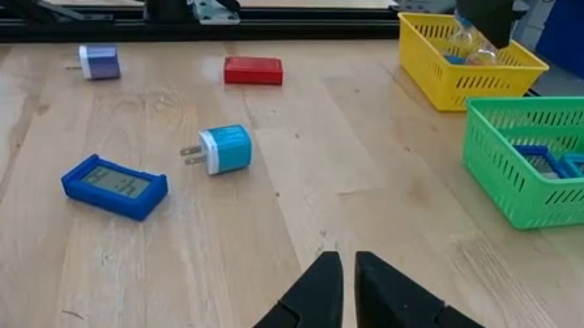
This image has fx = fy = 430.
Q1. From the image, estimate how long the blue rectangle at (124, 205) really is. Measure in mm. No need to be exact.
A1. 66 millimetres

